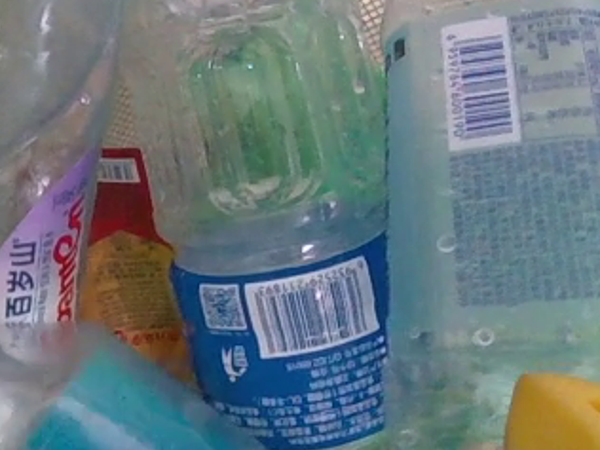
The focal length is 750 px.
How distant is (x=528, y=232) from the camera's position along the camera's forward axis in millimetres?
153

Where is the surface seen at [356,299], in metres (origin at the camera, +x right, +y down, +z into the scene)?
(0.013, 0.017, 0.178)

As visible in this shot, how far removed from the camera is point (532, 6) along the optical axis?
17.1 centimetres

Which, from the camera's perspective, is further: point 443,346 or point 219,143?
point 219,143

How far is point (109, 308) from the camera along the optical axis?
22.6 centimetres

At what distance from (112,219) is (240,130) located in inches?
3.23

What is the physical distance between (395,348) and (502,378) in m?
0.023

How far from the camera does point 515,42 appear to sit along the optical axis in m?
0.167

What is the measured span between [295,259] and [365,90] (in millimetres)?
44

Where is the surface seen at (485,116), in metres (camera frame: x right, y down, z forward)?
(0.039, -0.023, 0.163)

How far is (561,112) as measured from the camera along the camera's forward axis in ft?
0.529

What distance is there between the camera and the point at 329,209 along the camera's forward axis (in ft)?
0.577

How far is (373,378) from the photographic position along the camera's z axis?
0.181 m

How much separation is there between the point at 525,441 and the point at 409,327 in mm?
63

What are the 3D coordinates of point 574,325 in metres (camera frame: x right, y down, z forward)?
(0.050, 0.018, 0.147)

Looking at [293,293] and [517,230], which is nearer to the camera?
[517,230]

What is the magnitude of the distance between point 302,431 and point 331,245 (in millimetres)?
44

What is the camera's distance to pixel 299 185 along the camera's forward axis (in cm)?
17.4

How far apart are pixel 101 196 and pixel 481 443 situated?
0.473 ft

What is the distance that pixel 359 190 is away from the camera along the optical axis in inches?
7.00

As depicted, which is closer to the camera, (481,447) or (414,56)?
(481,447)
